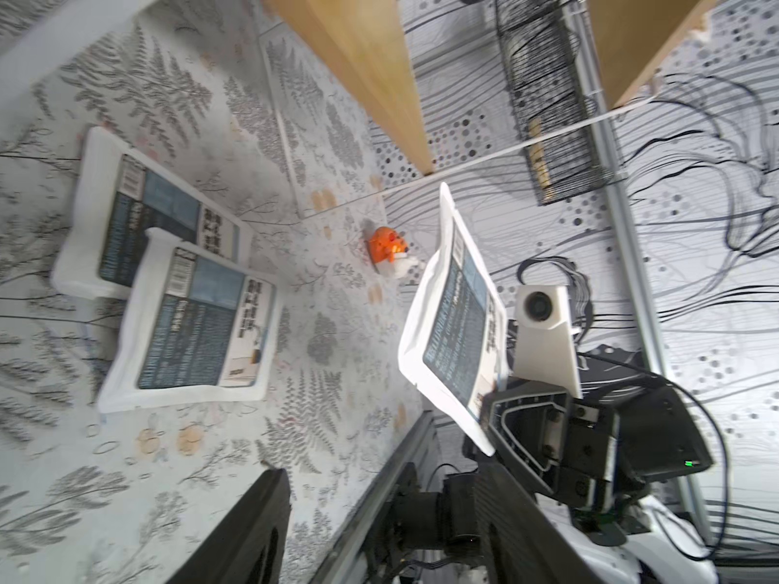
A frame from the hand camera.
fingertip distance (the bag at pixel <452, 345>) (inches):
3
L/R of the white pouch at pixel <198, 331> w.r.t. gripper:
left
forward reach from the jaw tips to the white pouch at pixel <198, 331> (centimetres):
12
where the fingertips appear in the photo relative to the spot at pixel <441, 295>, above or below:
below
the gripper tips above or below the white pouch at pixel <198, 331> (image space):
below
